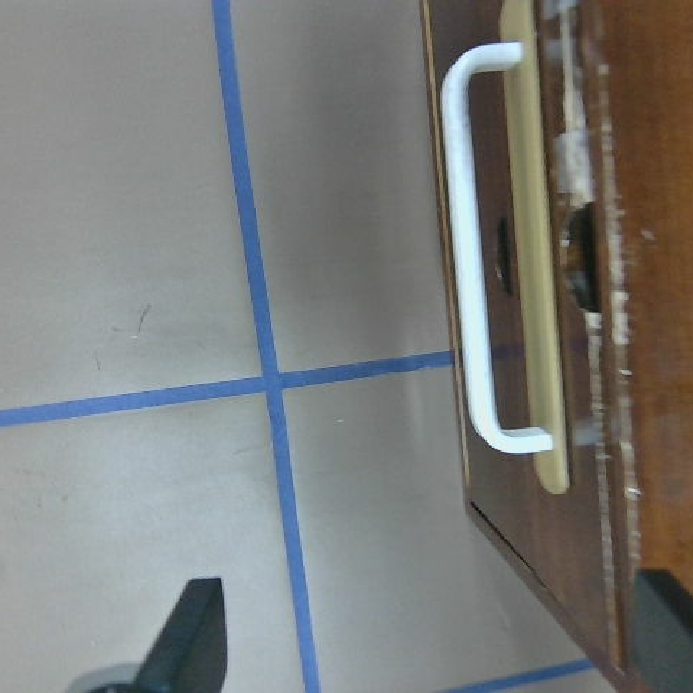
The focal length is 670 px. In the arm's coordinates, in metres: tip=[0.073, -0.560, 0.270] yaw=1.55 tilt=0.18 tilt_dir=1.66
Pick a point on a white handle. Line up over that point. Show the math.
White handle: at (498, 57)
Where the gripper would land: (318, 401)
Error right in the picture ≈ 0.062 m
Error up in the picture ≈ 0.162 m
Picture right, in the arm's axes = (cos(yaw), sin(yaw)) = (cos(1.55), sin(1.55)) = (0.021, 1.000)
Picture up, in the arm's axes = (-sin(yaw), cos(yaw)) = (-1.000, 0.021)
Move = error right × picture right + error up × picture up = 0.062 × (0.021, 1.000) + 0.162 × (-1.000, 0.021) = (-0.161, 0.065) m
Target = tip + move = (0.073, -0.560) + (-0.161, 0.065) = (-0.088, -0.495) m
Distance to move = √((-0.161)² + 0.065²) = 0.174 m
Lined up already (within 0.02 m)? 0.174 ≥ 0.02, so no
